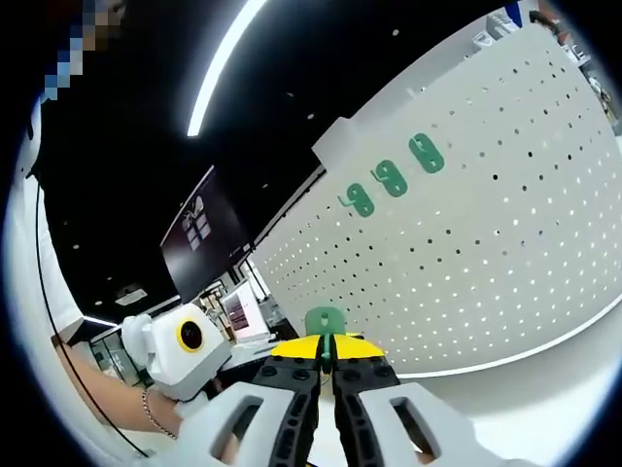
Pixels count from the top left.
Which has the lower depth value, the green hook at (325,321) or the spot at pixel (409,249)?

the green hook at (325,321)

How far off is the spot at pixel (409,249) from the green hook at (325,321) (mm)?

~158 millimetres

Determine whether the spot at pixel (423,328) is positioned farther from the camera than the spot at pixel (329,295). Write 1 for yes and 0 for no.

0

Which sits further from the lens, the spot at pixel (171,262) or the spot at pixel (259,85)?

the spot at pixel (259,85)

How far away from the viewer does the spot at pixel (412,119) sit (mm)?

~180 millimetres

Compute the depth of the spot at pixel (389,231) in camera coordinates. Report lengths in mm.

~245 millimetres

I need the actual distance from the spot at pixel (171,262) to the spot at pixel (329,295), not the on-screen one. Report lengths in mm.

~898 millimetres

How far apart are the spot at pixel (423,328) and the spot at pixel (259,85) in real space, point to point (mm)?

~2497 millimetres

